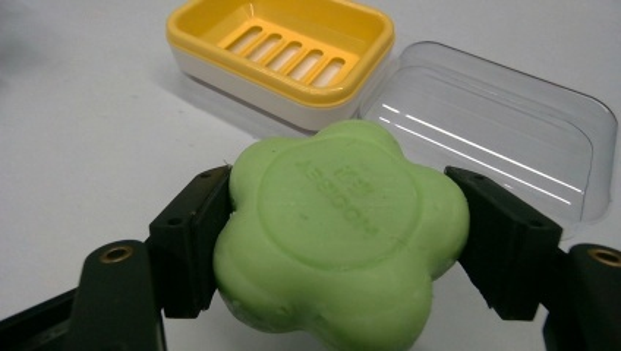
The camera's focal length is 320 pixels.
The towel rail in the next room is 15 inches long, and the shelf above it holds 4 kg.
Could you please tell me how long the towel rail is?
15 inches
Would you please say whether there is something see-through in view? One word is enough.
Yes
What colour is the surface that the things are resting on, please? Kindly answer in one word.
White
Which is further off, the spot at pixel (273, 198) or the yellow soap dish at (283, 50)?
the yellow soap dish at (283, 50)
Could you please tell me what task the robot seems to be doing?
Putting soap in a dish
